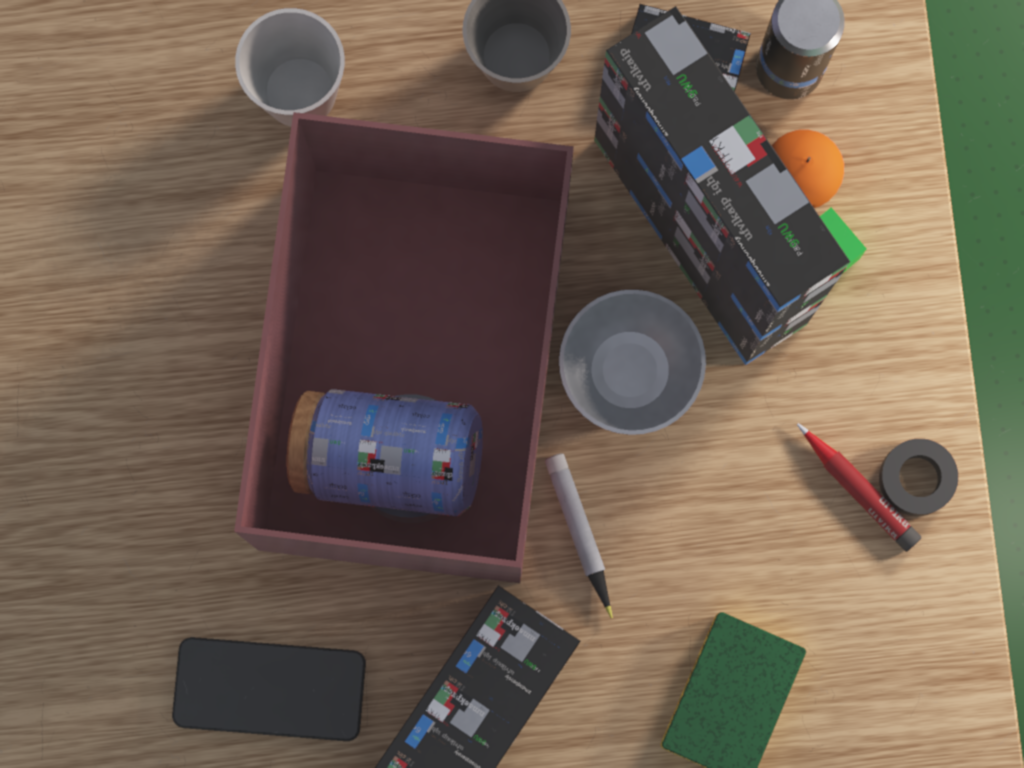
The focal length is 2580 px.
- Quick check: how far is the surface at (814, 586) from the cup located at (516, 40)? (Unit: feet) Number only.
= 1.6
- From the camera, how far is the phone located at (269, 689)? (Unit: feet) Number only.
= 6.3
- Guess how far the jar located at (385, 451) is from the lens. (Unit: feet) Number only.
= 6.0
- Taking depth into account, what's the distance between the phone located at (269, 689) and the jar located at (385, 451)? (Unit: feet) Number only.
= 0.7
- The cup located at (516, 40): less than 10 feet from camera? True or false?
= true
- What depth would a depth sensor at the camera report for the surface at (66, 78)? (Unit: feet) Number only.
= 6.6
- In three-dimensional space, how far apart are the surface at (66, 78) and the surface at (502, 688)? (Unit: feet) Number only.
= 1.9
